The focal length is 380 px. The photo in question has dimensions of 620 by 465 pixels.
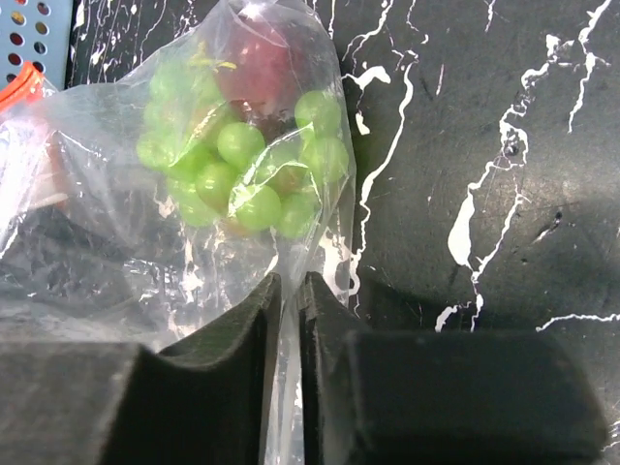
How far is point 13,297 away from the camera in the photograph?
0.199 metres

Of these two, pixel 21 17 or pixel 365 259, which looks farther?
pixel 21 17

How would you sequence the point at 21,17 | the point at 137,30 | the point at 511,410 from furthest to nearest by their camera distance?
the point at 21,17 > the point at 137,30 > the point at 511,410

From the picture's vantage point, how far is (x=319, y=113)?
0.171 m

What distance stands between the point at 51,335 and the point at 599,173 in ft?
0.837

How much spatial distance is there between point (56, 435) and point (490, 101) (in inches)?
6.05

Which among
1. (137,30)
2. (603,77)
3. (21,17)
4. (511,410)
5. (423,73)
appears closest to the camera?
(511,410)

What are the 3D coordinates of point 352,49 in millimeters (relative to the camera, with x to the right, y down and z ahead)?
(19, -84, 171)

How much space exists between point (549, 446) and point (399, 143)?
0.141 meters

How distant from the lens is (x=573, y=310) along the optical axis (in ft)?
0.409

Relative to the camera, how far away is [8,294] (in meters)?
0.197

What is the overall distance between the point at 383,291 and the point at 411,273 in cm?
1.5

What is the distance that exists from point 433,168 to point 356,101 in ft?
0.156

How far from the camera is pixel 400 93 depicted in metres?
0.158

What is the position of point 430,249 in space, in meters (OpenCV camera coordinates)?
(0.047, 0.005, 0.151)

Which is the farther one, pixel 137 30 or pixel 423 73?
pixel 137 30

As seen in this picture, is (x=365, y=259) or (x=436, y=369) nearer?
(x=436, y=369)

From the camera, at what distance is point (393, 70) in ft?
0.524

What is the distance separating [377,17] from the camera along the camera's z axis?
164 mm

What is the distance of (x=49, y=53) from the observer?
0.304 m

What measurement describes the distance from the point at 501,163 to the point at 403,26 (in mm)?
71

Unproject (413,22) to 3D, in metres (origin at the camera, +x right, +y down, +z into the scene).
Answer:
(0.042, -0.087, 0.155)

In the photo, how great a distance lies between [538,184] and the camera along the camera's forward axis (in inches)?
5.13
